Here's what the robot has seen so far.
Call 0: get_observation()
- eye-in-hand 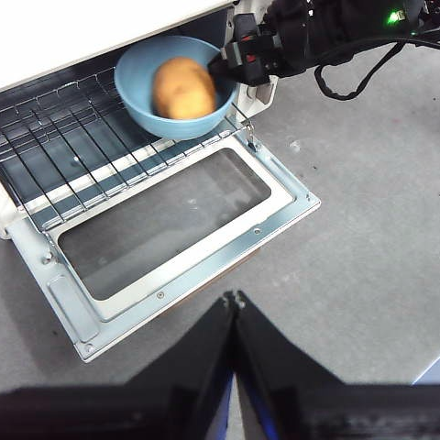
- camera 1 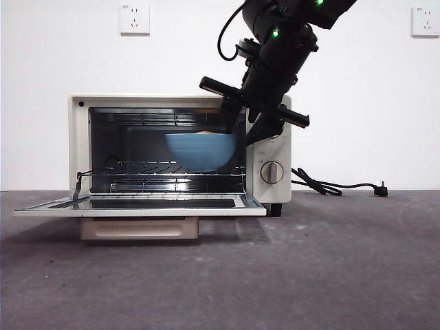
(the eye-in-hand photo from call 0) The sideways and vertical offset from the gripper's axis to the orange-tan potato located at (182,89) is 2 inches left and 2 inches up.
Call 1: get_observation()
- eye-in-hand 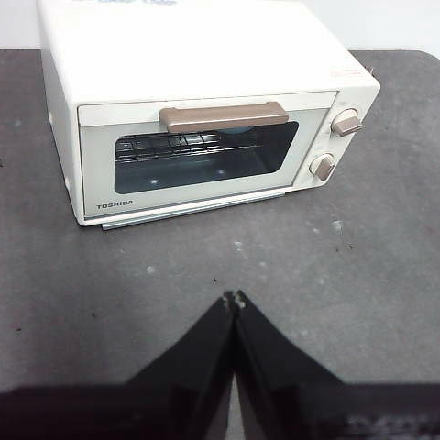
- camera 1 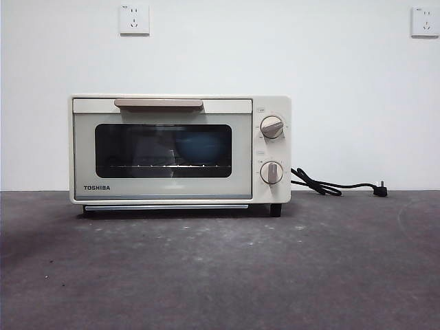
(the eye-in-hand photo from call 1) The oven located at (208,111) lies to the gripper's left.
